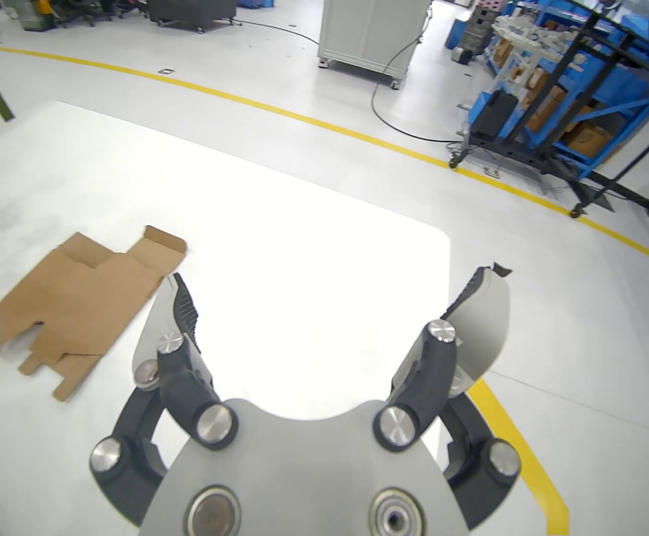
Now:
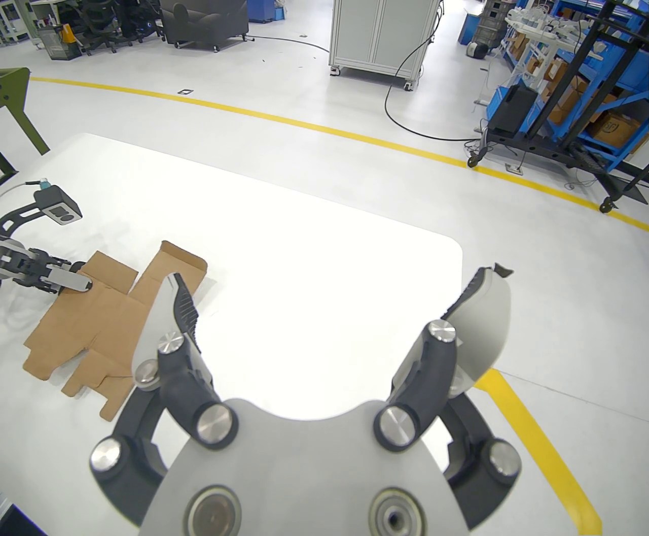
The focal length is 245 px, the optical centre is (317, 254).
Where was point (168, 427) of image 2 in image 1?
hidden
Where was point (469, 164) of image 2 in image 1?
[450, 165]
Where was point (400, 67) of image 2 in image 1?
[388, 65]
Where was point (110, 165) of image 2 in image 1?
[82, 135]
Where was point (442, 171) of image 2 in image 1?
[425, 170]
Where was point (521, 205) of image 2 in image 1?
[498, 207]
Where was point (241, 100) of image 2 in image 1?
[225, 84]
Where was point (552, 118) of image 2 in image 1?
[530, 126]
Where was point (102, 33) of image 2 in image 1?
[80, 6]
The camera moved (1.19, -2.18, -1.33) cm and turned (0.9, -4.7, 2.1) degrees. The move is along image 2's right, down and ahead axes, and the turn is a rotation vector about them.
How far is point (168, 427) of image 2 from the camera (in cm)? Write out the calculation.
Same point in image 1: hidden, so can't triangulate
Depth ≈ 27.9 cm
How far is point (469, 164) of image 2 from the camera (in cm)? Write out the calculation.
Same point in image 1: (450, 165)
Lens distortion: too large to triangulate
Depth ≈ 165.1 cm
